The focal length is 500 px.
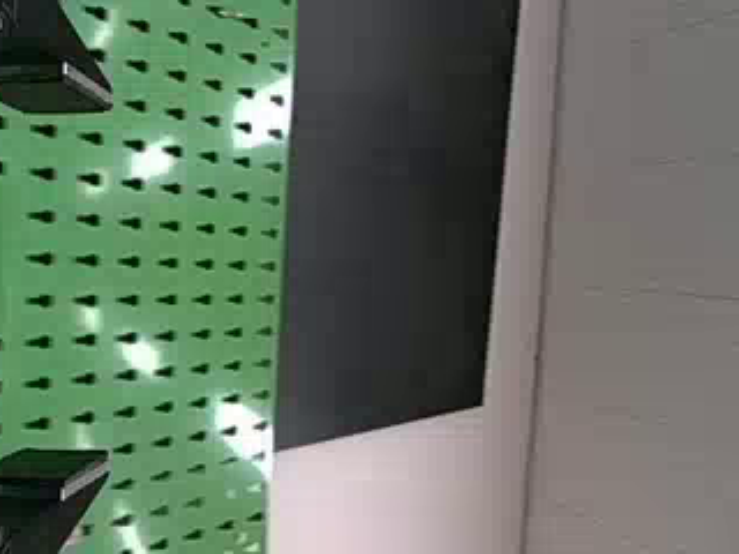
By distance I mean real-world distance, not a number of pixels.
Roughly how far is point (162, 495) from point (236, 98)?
565 millimetres

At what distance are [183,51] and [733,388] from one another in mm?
1194

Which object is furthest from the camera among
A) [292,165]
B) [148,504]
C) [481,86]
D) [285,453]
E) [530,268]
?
[530,268]

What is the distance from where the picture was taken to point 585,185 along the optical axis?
1297 mm

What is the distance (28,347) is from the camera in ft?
1.839

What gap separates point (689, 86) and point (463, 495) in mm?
1071

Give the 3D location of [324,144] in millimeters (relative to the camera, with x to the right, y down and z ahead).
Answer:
(-80, -233, 876)

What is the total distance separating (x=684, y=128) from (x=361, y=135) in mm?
740

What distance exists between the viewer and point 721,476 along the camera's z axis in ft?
3.479

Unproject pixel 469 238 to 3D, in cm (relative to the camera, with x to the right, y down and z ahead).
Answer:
(22.4, -8.5, 113.5)

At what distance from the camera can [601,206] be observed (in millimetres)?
1266

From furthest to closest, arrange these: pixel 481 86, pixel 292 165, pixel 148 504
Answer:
pixel 481 86
pixel 292 165
pixel 148 504

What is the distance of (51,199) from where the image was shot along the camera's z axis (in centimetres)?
56.5

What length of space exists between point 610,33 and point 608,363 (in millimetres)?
814

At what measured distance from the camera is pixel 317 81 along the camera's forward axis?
33.66 inches

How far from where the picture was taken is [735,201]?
1053mm

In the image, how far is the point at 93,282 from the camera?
599 millimetres

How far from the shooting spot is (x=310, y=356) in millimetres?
897

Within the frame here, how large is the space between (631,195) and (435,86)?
0.558m

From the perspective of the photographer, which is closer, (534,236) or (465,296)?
(465,296)

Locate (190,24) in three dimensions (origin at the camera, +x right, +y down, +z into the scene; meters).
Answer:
(-0.237, -0.335, 0.650)

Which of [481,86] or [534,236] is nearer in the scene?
[481,86]

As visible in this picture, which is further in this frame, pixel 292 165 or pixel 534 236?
pixel 534 236
